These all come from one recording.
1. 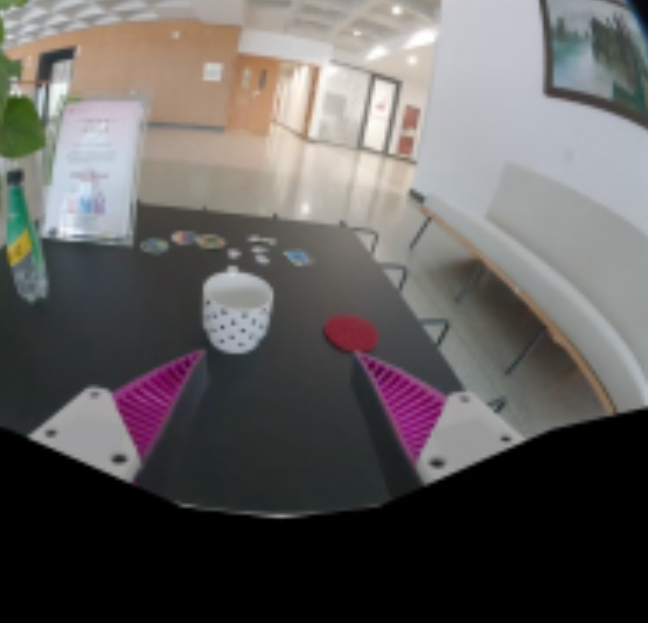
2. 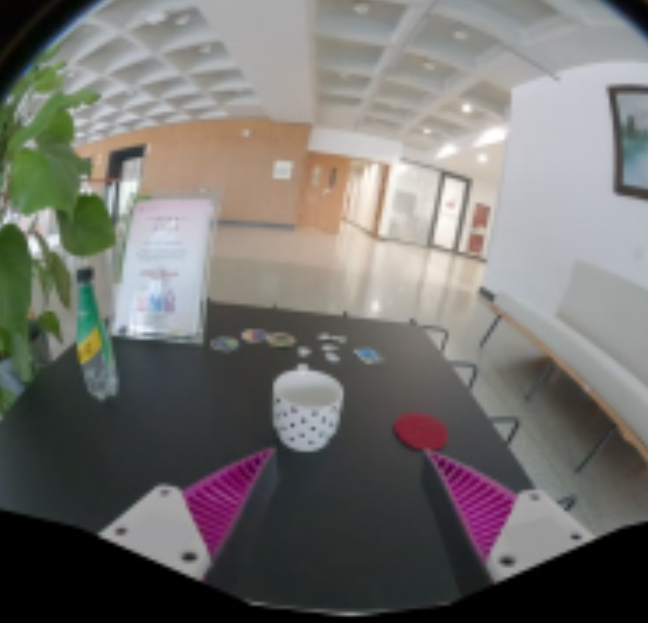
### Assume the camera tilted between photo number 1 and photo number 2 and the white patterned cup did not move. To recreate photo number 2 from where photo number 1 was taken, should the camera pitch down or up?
Up.

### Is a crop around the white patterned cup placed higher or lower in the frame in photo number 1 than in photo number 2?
Higher.

